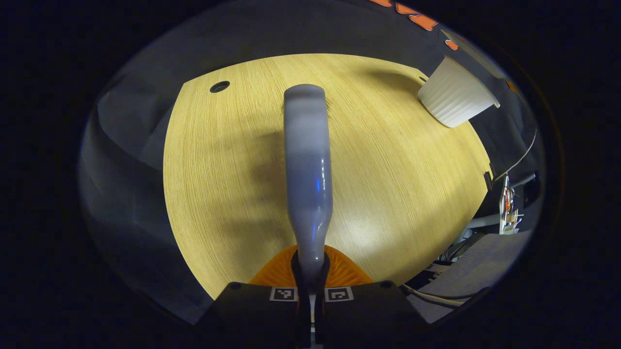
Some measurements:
In the comparison between point (287,256) and point (292,282), the closer to the camera is point (292,282).
Looking through the camera, point (290,272) is about 92 millimetres away.
In camera coordinates, point (342,276) has a depth of 87 millimetres.
The depth of point (284,281) is 81 millimetres.
Measured from the camera, point (195,234) is 179 millimetres away.
Judging by eye, point (333,254) is 116 millimetres from the camera.
